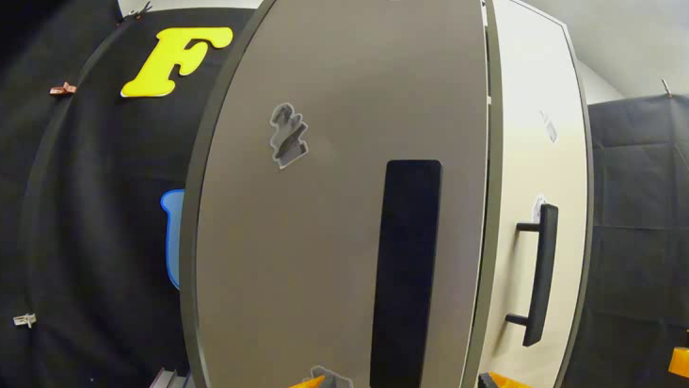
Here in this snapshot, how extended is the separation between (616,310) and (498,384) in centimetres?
112.4

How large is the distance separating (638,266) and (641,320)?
234 millimetres

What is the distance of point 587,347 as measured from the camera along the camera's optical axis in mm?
716

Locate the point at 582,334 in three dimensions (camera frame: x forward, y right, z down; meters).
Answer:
(0.763, 0.894, 0.593)

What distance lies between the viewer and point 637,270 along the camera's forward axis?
648mm

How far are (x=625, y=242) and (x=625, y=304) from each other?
0.269m

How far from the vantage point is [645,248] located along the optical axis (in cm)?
64.5

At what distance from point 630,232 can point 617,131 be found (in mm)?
481

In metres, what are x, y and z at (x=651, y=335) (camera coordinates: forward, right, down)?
(0.500, 1.028, 0.512)

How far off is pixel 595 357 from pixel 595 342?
72 millimetres

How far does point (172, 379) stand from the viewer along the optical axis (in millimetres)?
394

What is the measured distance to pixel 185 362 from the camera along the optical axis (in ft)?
2.081

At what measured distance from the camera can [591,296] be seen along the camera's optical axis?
79.1cm

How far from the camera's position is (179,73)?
0.734 metres

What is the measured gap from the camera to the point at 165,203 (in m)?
0.689

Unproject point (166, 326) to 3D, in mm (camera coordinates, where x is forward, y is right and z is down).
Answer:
(637, -505, 363)

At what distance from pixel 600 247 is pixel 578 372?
1.942ft

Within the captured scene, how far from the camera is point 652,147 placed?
670 mm
